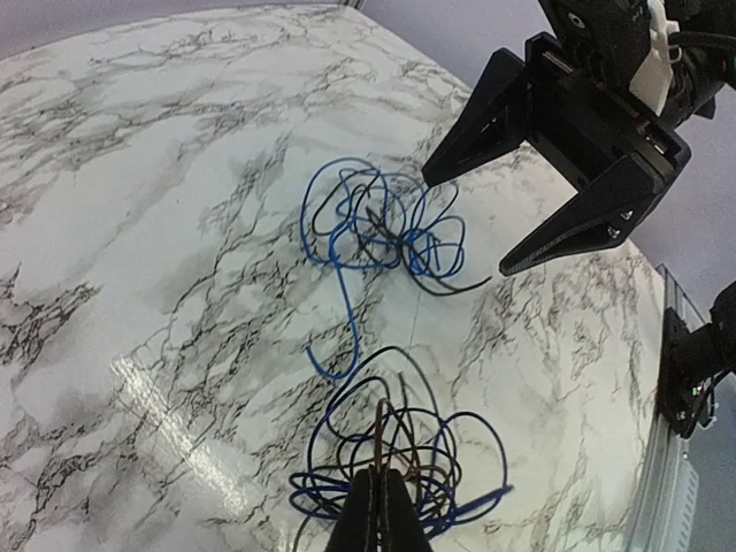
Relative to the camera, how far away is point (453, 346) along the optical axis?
25.4 centimetres

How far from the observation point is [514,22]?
1.576 feet

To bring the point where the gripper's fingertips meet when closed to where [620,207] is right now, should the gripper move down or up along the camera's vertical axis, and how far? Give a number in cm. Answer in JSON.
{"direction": "up", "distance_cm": 8.4}

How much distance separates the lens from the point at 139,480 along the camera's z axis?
14.0 centimetres

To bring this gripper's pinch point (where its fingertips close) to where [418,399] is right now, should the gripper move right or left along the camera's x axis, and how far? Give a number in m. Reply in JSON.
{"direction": "right", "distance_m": 0.024}

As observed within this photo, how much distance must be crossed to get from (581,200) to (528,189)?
0.300 metres

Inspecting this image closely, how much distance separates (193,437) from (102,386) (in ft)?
0.172

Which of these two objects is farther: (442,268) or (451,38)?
(451,38)

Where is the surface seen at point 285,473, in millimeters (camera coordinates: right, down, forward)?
(-44, 92, 171)

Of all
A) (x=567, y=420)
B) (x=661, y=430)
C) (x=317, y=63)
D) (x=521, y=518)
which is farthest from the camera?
(x=317, y=63)

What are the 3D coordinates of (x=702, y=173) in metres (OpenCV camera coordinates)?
(0.482, -0.163, 0.415)

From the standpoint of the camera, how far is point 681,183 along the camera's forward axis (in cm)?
44.4

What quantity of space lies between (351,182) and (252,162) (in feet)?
0.259

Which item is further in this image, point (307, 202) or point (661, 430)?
point (661, 430)

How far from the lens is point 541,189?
1.437ft

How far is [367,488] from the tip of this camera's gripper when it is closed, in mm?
16

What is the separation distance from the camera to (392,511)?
0.070m

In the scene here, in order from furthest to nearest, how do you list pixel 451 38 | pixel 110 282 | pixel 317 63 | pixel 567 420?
pixel 451 38 > pixel 317 63 > pixel 567 420 > pixel 110 282

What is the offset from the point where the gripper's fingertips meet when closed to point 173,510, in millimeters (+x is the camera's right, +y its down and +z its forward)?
(-93, 49, 46)

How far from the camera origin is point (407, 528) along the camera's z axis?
6.4 centimetres

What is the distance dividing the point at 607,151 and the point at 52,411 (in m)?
0.290

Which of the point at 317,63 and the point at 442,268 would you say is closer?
the point at 442,268

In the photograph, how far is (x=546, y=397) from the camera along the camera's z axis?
263 mm

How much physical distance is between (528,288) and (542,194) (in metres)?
0.169

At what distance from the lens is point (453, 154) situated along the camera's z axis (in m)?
0.183

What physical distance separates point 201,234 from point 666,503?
455mm

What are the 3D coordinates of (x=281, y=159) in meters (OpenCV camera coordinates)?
(-0.072, -0.096, 0.283)
